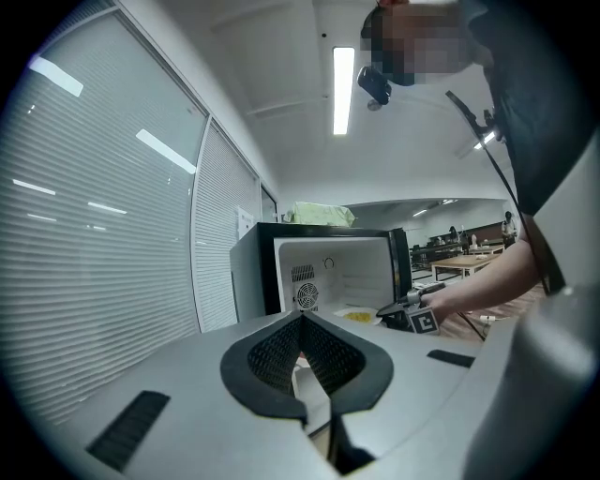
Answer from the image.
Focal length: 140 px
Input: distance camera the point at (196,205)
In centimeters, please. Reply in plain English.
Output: Seen from the camera, the point at (196,205) lies at a depth of 77 cm.
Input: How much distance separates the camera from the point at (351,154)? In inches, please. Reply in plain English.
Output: From the viewpoint of this photo, the point at (351,154) is 107 in away.
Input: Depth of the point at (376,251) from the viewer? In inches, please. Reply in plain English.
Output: The range from the camera to the point at (376,251) is 17 in.
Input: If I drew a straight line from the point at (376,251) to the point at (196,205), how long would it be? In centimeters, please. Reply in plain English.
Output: The distance separating the point at (376,251) and the point at (196,205) is roughly 99 cm.
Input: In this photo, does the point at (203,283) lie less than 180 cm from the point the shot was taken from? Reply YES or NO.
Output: YES.
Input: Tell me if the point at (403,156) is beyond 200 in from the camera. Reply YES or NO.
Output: NO.
